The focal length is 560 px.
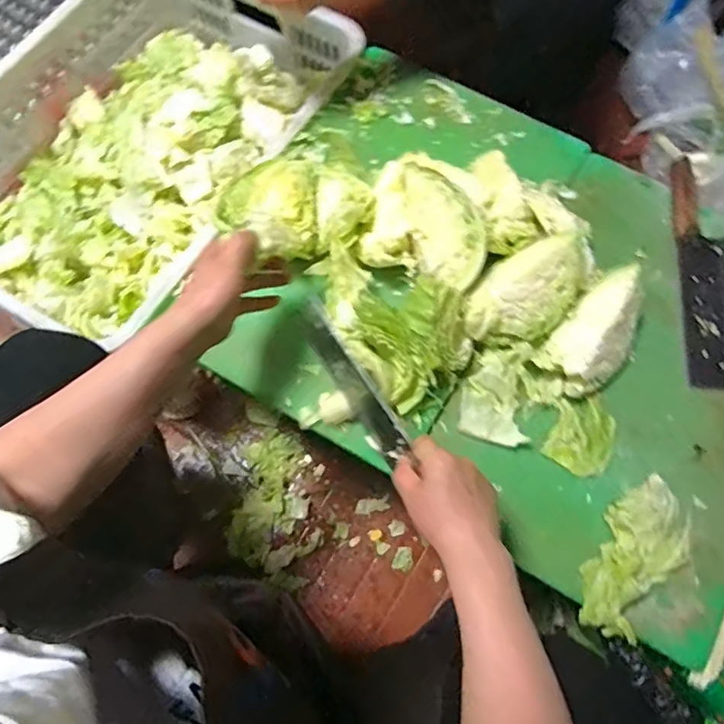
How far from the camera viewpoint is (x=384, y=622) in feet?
2.813

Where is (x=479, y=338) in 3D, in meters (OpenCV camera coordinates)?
(0.135, -0.027, 0.641)

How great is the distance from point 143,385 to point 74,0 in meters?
0.749

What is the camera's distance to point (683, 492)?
619mm

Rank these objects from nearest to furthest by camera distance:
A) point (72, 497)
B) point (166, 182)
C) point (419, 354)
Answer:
point (72, 497) → point (419, 354) → point (166, 182)

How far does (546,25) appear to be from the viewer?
123.0 cm

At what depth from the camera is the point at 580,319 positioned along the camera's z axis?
2.117 ft

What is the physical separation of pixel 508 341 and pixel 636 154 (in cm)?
71.5

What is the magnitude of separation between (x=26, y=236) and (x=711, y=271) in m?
0.948

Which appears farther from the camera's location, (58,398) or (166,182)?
(166,182)

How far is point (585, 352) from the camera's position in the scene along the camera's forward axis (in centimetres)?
61.8

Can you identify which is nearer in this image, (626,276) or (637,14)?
(626,276)

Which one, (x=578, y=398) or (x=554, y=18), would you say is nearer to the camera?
(x=578, y=398)

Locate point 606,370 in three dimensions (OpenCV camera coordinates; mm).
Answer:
(283, 11, 640)

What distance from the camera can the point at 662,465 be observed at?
633mm

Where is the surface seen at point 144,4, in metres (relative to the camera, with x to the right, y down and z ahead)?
(-0.370, -0.610, 0.991)

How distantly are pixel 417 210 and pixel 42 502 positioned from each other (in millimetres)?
461

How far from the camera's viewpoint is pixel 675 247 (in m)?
0.727

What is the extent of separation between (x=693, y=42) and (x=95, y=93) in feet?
3.762

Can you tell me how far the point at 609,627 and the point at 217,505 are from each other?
60.7 centimetres

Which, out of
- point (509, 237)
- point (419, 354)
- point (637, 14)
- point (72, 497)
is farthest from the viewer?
point (637, 14)

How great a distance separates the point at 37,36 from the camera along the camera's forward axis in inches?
33.47

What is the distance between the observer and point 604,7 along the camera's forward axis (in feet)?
3.912
